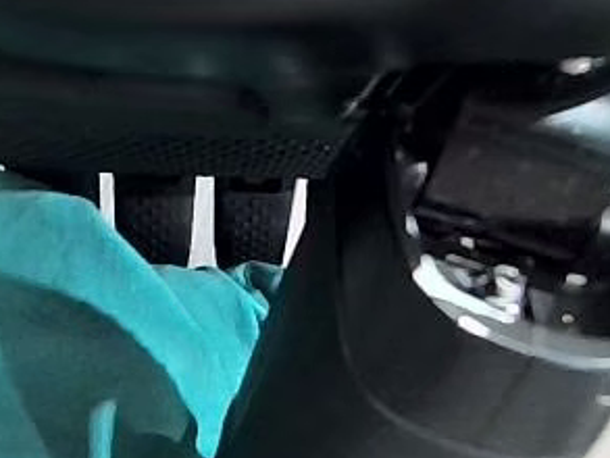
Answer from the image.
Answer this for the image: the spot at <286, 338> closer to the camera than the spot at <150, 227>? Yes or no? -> Yes.
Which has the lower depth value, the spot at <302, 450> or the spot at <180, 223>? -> spot at <302, 450>
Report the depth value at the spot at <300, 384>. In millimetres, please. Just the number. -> 68
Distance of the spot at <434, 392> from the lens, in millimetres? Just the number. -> 59
